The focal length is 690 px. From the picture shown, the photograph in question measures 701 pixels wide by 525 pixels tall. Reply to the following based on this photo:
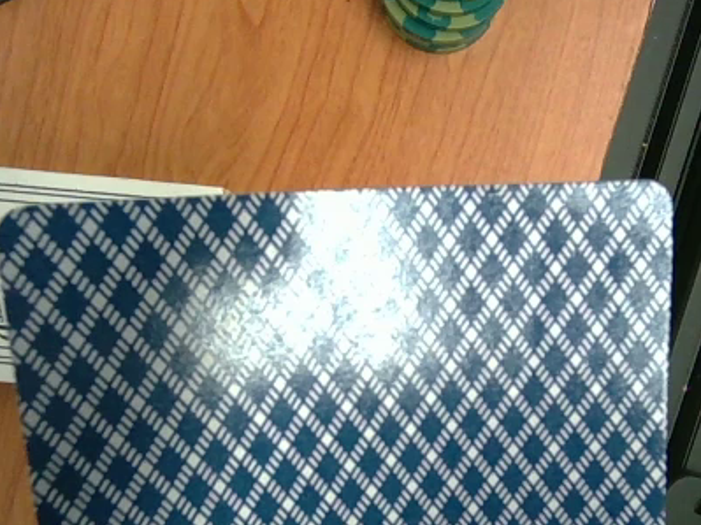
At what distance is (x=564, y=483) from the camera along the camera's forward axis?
6.7 cm

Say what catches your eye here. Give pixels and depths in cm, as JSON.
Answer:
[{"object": "held cards", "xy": [359, 466], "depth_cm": 6.4}]

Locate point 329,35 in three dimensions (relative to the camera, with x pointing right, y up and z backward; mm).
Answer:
(-7, 74, -235)

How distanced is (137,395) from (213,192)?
0.174 metres

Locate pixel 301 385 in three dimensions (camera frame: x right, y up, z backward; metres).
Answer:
(-0.004, -0.011, -0.063)

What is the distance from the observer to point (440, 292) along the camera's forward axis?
6.4cm

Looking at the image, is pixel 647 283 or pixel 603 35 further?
pixel 603 35

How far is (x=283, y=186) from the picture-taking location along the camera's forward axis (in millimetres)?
232

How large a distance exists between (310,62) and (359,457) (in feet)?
0.625

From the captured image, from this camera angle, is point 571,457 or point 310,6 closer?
point 571,457

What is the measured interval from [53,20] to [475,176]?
14.6 cm

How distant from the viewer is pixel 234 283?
0.202 ft

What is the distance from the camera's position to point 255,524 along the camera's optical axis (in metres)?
0.063

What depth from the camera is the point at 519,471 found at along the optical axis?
6.6 centimetres

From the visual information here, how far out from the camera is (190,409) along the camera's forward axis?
0.062 meters

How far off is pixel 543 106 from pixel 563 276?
0.605 feet

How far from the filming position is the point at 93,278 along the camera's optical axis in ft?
0.197
